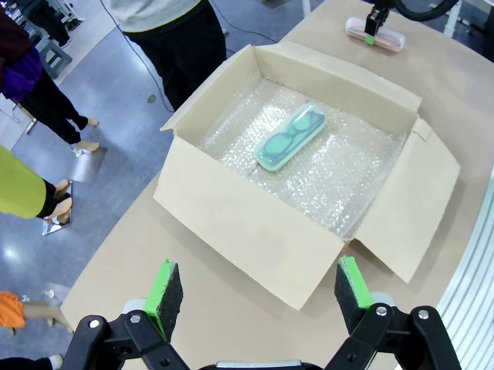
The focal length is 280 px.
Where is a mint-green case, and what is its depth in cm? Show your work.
Pixel: (291, 138)
Edge pixels: (281, 127), (300, 149)
Apparent size = √((300 - 281)² + (149 - 127)²) = 29 px
Physical size ≈ 5.7 cm
Depth = focal length · physical size / apparent size = 280 · 5.7 / 29 = 55.0 cm
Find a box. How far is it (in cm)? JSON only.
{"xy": [255, 240], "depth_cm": 41.4}
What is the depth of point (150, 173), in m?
1.666
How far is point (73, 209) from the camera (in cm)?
169.4
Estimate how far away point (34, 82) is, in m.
1.173
